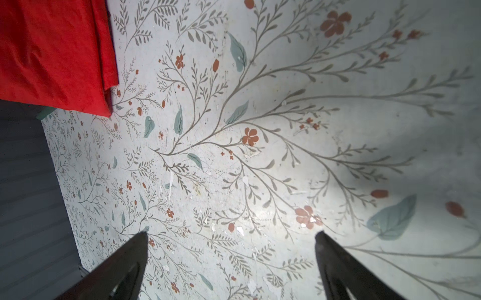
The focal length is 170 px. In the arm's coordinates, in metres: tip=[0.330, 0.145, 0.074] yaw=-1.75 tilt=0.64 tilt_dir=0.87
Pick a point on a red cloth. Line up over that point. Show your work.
Red cloth: at (59, 66)
Spot straight below the gripper: (270, 197)
Gap right in the image ≈ -0.353 m
Gap up in the image ≈ 0.143 m
Image right, in the arm's axes = (cos(yaw), sin(yaw)) = (cos(-1.75), sin(-1.75)) = (-0.178, -0.984)
Image up, in the arm's axes = (-sin(yaw), cos(yaw)) = (0.984, -0.178)
Move = gap right × image right + gap up × image up = -0.353 × (-0.178, -0.984) + 0.143 × (0.984, -0.178) = (0.204, 0.322) m
Goal = tip + move = (0.330, 0.145) + (0.204, 0.322) = (0.534, 0.467) m
Length of the move = √(0.204² + 0.322²) = 0.381 m
Already lined up (within 0.02 m)? 0.381 ≥ 0.02, so no
